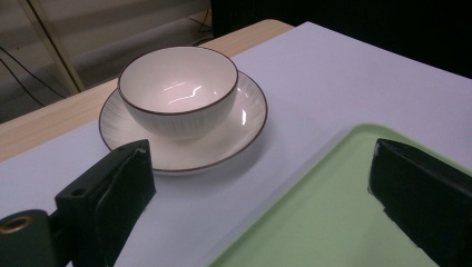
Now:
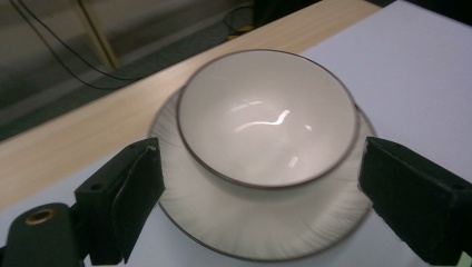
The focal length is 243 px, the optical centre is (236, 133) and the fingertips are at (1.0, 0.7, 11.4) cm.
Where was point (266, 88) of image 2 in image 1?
[187, 73]
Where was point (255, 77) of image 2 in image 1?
[178, 65]
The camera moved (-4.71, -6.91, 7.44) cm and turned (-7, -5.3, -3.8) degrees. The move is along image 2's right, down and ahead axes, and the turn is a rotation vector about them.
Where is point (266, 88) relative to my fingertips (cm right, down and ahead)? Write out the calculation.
Match in image 1: (187, 73)
Lens distortion: small
Without the rotation = (187, 73) rotated by (7, 5.3, 3.8) degrees = (214, 39)
Shift in x = 214 - 266 = -52 px
Pixels from centre = 214 - 236 = -22 px
Depth = (focal length * move right - pixels from centre * move ahead) / shift = (243 * (-4.71) - (-22) * 7.44) / (-52) = (-1144.53 - (-163.68)) / (-52) = -980.85 / (-52) = 18.9 cm
Right of the camera = (x - centre x) * depth / focal length = (266 - 236) * 18.9 / 243 = 2.3 cm
Down from the camera = (y - centre y) * depth / focal length = (88 - 133) * 18.9 / 243 = -3.5 cm
From the fingertips = (right, down, depth) - fingertips = (2.3, -3.5, 18.9) - (1.0, 0.7, 11.4) = (1.3, -4.2, 7.5) cm
Between the fingers? no
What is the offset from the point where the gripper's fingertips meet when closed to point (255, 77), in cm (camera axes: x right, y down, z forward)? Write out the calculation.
Match in image 1: (178, 65)
Lens distortion: small
Without the rotation = (178, 65) rotated by (7, 5.3, 3.8) degrees = (205, 30)
Shift in x = 205 - 255 = -50 px
Pixels from centre = 205 - 236 = -31 px
Depth = (focal length * move right - pixels from centre * move ahead) / shift = (243 * (-4.71) - (-31) * 7.44) / (-50) = (-1144.53 - (-230.64)) / (-50) = -913.89 / (-50) = 18.3 cm
Right of the camera = (x - centre x) * depth / focal length = (255 - 236) * 18.3 / 243 = 1.4 cm
Down from the camera = (y - centre y) * depth / focal length = (77 - 133) * 18.3 / 243 = -4.2 cm
From the fingertips = (right, down, depth) - fingertips = (1.4, -4.2, 18.3) - (1.0, 0.7, 11.4) = (0.4, -4.9, 6.9) cm
Between the fingers? no
